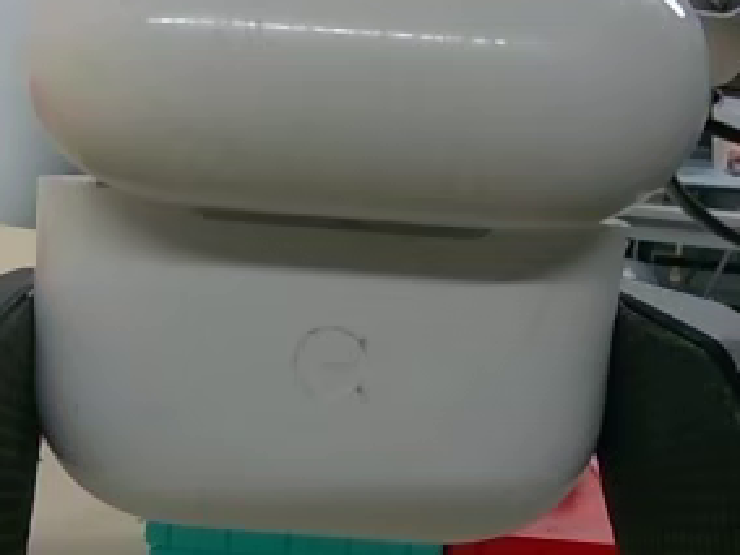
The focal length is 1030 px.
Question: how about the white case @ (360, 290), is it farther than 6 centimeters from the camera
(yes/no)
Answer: Yes.

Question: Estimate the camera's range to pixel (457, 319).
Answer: 8.6 centimeters.

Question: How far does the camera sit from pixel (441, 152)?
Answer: 7.6 centimeters.

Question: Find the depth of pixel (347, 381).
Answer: 8.6 centimeters.

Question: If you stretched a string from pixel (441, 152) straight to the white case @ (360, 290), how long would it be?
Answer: 1.5 centimeters.

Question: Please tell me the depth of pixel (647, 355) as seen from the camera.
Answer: 9.0 centimeters.

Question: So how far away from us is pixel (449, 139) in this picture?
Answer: 7.5 centimeters.

